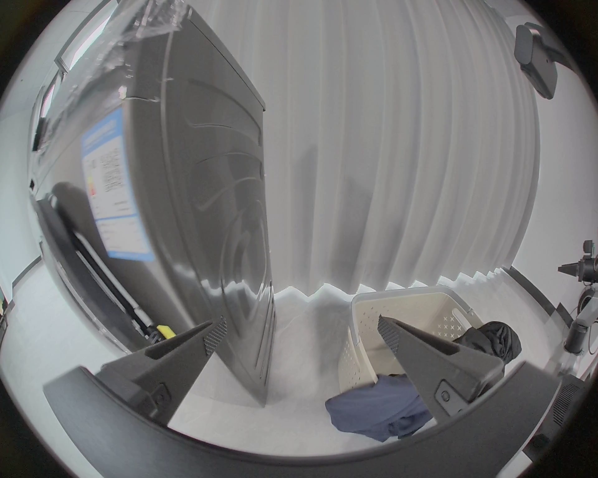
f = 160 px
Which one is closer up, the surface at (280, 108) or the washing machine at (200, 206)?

The washing machine at (200, 206).

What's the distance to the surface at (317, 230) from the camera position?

~68.1 centimeters.

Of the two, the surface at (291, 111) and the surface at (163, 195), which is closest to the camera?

The surface at (163, 195).

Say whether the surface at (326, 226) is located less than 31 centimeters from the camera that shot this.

Nope.

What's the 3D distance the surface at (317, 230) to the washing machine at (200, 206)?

~56.5 centimeters.

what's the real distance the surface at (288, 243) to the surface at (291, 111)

~56.6 centimeters.

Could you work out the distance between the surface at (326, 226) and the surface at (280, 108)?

~51.7 centimeters.

